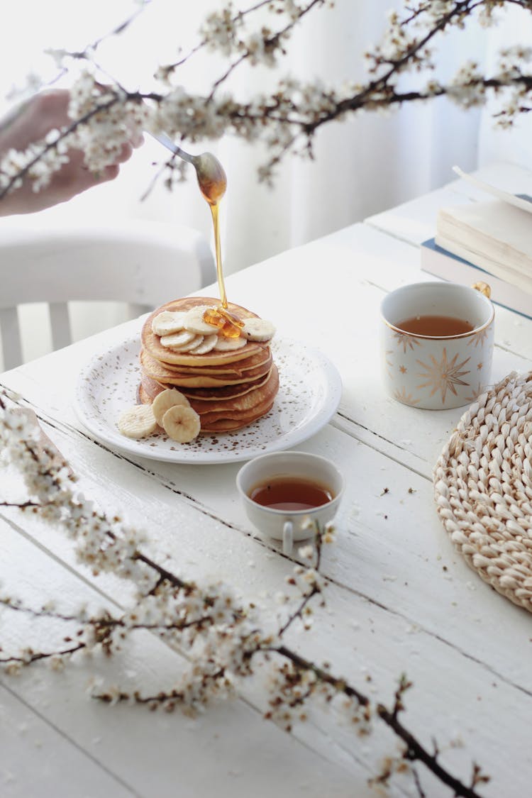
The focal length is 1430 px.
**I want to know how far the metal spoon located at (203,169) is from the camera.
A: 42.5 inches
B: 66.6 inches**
A

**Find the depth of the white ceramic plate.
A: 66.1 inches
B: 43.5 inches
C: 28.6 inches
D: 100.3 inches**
B

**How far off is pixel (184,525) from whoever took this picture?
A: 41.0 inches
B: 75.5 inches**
A

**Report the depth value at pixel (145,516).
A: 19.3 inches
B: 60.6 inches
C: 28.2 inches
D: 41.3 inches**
D

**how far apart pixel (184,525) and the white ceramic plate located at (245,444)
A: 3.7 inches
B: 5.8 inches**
A

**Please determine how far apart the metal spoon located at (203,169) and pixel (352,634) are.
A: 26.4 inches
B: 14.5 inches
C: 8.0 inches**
B

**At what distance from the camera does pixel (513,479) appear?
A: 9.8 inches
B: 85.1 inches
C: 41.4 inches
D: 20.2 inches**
C

